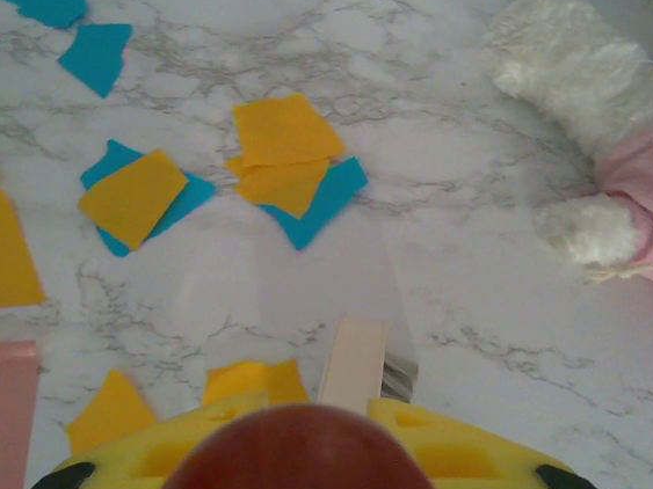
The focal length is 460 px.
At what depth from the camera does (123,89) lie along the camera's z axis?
0.32m

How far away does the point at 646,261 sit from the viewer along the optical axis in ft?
0.90

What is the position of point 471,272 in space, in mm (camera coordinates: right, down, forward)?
(91, 18, 289)

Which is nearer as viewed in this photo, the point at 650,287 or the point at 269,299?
the point at 269,299

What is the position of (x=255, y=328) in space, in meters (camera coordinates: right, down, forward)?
(-0.041, 0.048, 0.261)

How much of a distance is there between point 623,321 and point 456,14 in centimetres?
27.0

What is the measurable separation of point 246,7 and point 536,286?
301 mm

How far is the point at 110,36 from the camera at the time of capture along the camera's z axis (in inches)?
13.18

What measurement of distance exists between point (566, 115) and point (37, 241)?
1.152 ft

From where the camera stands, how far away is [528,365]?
270 mm

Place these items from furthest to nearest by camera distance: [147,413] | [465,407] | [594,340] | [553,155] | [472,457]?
1. [553,155]
2. [594,340]
3. [465,407]
4. [147,413]
5. [472,457]

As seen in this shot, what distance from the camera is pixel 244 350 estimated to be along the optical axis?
0.26 metres

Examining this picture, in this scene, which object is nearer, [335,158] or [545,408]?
[545,408]

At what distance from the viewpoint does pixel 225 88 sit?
326mm

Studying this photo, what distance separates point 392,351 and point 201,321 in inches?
4.37

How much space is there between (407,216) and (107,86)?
0.751 feet

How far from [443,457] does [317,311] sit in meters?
0.20

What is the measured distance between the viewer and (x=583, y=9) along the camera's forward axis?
300mm

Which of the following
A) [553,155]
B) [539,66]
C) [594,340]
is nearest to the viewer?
[594,340]

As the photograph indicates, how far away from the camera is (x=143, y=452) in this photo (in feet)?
0.22

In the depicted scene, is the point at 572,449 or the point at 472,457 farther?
the point at 572,449

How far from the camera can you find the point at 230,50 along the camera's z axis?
0.34m

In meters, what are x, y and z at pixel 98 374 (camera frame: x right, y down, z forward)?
(-0.123, 0.070, 0.241)
